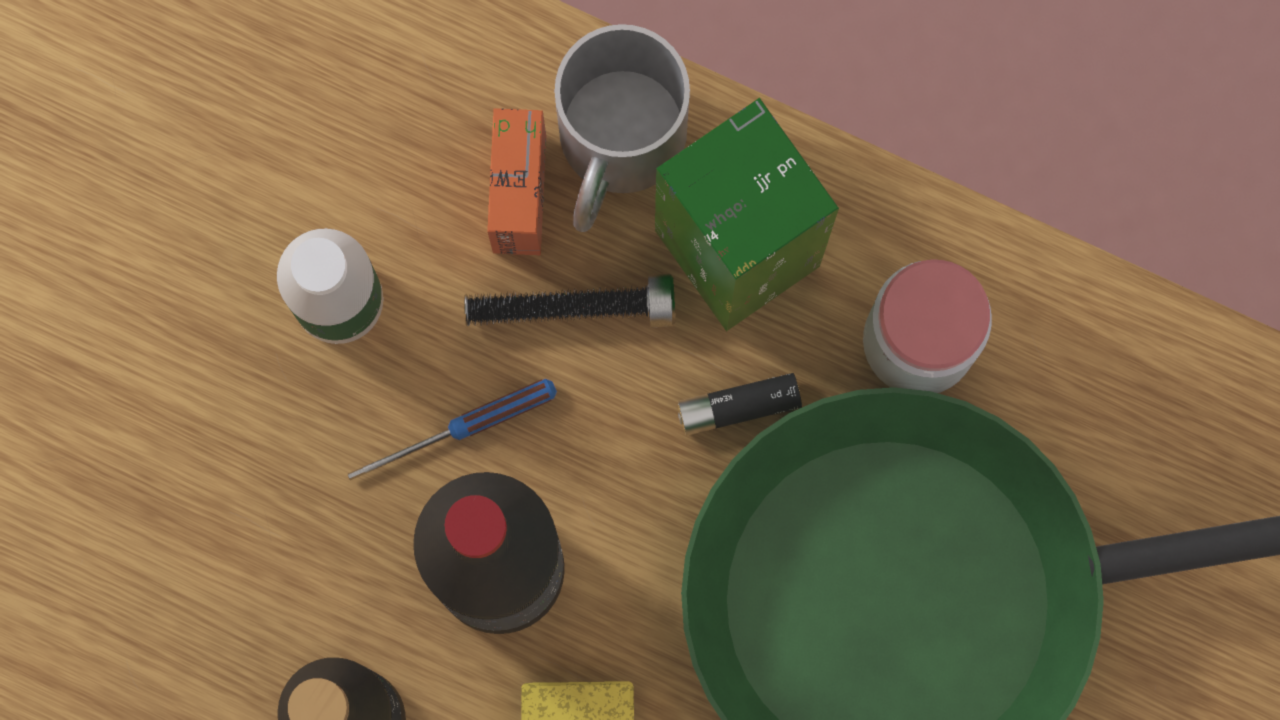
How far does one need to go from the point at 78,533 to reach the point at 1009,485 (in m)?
0.542

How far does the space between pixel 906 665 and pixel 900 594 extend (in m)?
0.041

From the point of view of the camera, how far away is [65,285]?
202.7 centimetres

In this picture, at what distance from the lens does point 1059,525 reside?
1.981 metres

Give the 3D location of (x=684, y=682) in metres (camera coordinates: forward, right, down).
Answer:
(1.997, 0.026, 0.187)

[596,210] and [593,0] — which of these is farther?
[593,0]

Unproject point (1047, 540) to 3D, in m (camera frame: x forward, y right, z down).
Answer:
(1.994, 0.236, 0.104)

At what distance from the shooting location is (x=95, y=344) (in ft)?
6.637

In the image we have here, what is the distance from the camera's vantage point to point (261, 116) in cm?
204.1

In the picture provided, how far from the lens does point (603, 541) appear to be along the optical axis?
6.587 ft

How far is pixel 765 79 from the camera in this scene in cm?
278.6

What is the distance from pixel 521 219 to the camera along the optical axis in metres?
1.954

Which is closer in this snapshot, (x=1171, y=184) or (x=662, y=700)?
(x=662, y=700)

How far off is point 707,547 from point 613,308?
0.150m

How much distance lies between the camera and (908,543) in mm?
2003

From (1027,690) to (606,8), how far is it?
968 mm

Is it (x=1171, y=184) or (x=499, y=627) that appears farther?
(x=1171, y=184)

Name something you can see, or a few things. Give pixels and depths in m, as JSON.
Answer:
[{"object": "box", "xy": [743, 214], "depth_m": 1.832}, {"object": "battery", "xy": [739, 404], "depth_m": 1.997}]
